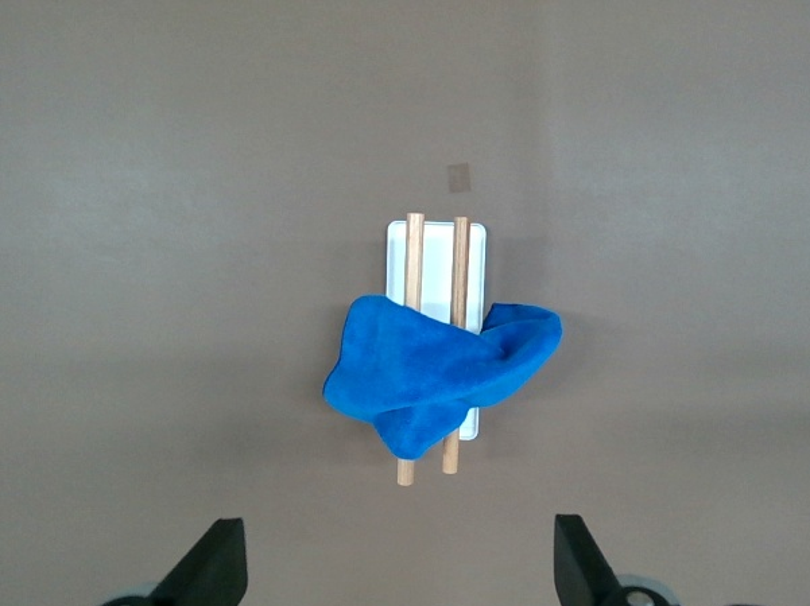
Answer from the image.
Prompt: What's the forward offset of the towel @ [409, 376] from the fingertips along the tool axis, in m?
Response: approximately 0.27 meters

